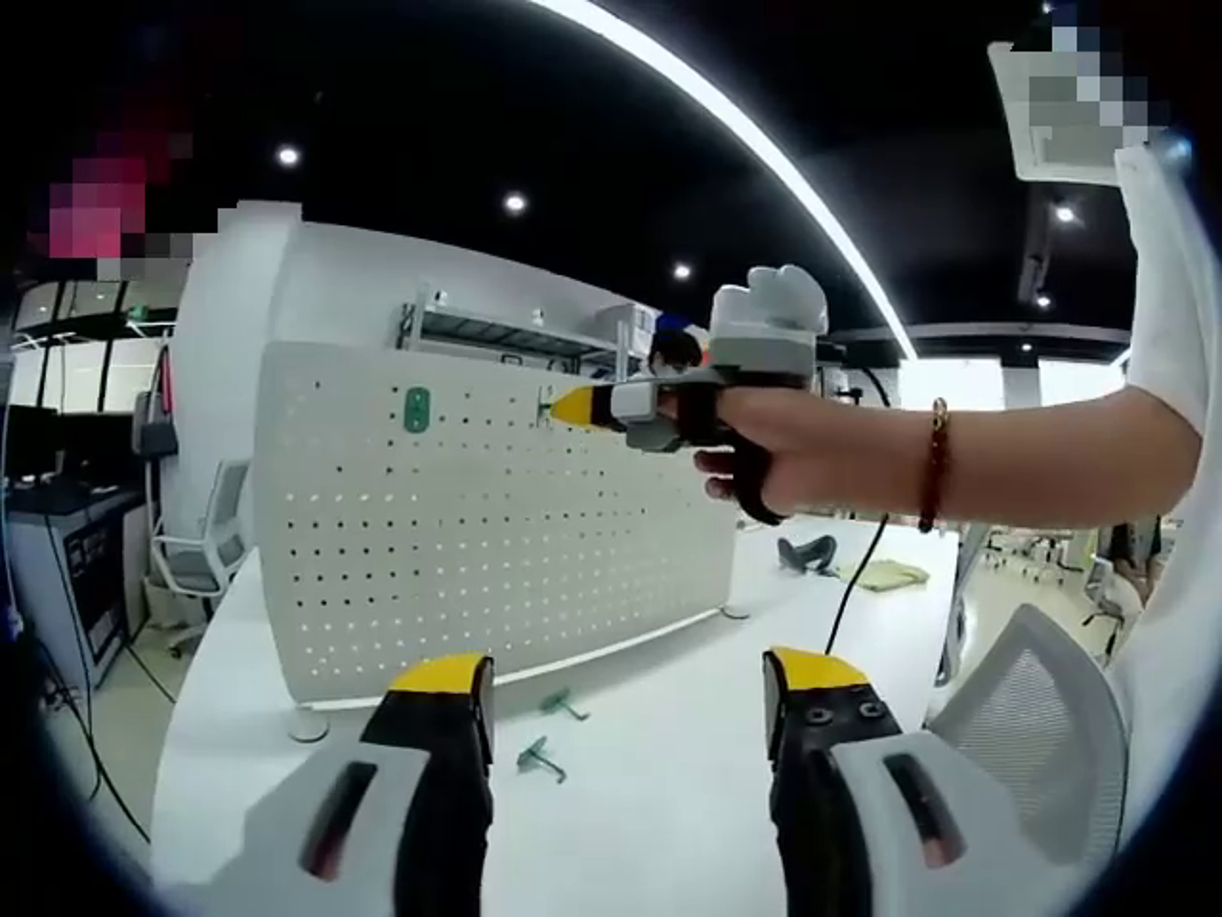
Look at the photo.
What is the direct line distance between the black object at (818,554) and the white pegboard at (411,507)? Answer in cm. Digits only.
100.3
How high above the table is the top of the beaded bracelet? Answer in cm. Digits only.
31.1
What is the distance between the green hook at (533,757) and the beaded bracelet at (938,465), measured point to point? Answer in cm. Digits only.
38.0
